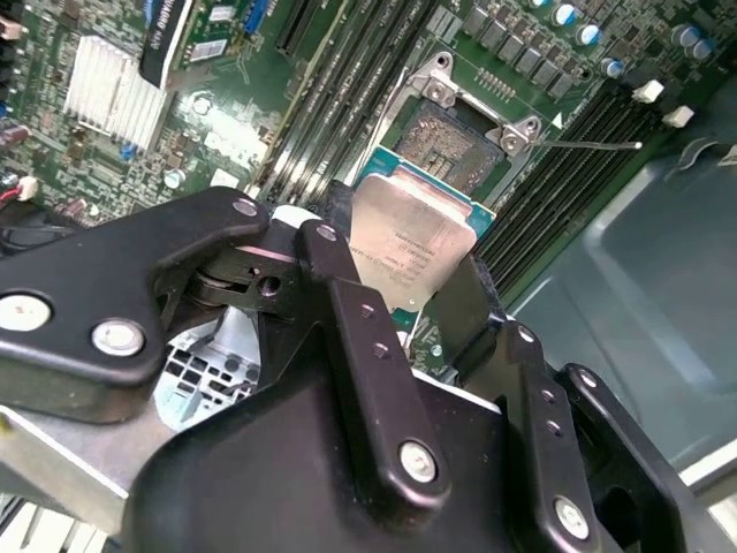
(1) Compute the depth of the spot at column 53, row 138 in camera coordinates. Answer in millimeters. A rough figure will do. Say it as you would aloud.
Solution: two hundred fifty millimetres
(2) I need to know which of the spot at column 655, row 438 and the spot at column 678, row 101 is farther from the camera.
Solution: the spot at column 678, row 101
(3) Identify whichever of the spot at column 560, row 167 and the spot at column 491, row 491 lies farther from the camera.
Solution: the spot at column 560, row 167
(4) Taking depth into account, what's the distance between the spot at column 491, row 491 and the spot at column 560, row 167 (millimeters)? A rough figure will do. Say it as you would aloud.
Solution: two hundred eight millimetres
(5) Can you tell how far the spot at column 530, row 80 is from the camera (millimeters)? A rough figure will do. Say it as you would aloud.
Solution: two hundred twenty millimetres
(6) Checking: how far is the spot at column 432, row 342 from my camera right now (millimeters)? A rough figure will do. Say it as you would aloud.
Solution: three hundred seven millimetres
